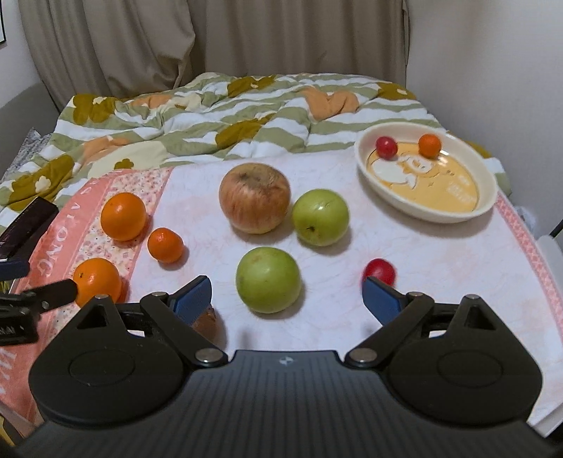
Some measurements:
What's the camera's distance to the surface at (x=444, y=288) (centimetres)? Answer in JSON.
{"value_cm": 20.8}
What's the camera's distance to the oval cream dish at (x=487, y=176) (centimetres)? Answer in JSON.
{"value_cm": 27.2}
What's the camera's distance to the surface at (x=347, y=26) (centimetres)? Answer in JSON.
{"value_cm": 110.6}
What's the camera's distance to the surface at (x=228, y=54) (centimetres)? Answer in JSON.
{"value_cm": 118.9}
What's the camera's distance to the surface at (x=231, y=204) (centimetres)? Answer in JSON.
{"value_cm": 23.4}
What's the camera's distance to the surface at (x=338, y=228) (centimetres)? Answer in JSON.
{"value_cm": 23.0}
